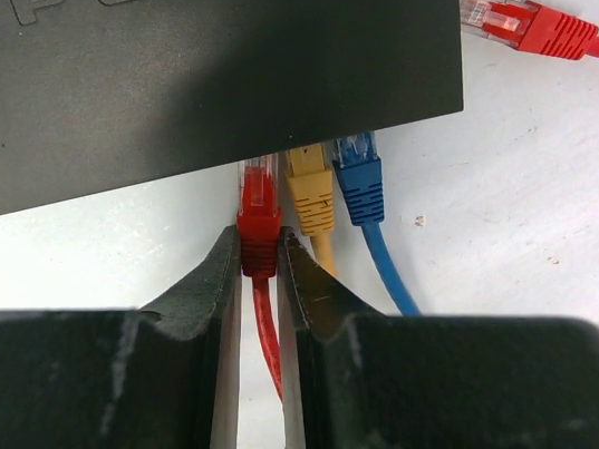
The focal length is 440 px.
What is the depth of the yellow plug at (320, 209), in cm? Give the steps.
Physical size ~ 1.2 cm
Edges: (297, 211), (333, 209)
Apparent size = sqrt((333 - 297)**2 + (211 - 209)**2) = 36 px
Distance from the camera = focal length * physical size / apparent size = 440 * 1.2 / 36 = 14.7 cm
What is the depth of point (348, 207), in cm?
14.2
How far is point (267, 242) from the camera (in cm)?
14.0
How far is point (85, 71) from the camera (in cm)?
10.9
